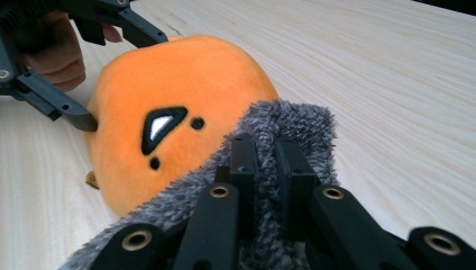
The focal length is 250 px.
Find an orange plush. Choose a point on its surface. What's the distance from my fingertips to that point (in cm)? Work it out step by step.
Where the fingertips would meet: at (257, 149), depth: about 11.2 cm
Orange plush: at (180, 101), depth: about 13.2 cm
Ahead = object depth - fingertip depth = 13.2 - 11.2 = 2.0 cm
Right of the fingertips: about -4.0 cm
Down from the fingertips: about -2.4 cm
Total distance = sqrt(ahead^2 + right^2 + down^2) = sqrt(2.0^2 + (-4.0)^2 + (-2.4)^2) = 5.1 cm
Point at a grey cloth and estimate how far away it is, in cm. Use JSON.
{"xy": [292, 127], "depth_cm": 10.1}
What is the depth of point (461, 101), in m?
0.232
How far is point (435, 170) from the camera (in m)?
0.185
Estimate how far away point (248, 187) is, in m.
0.073
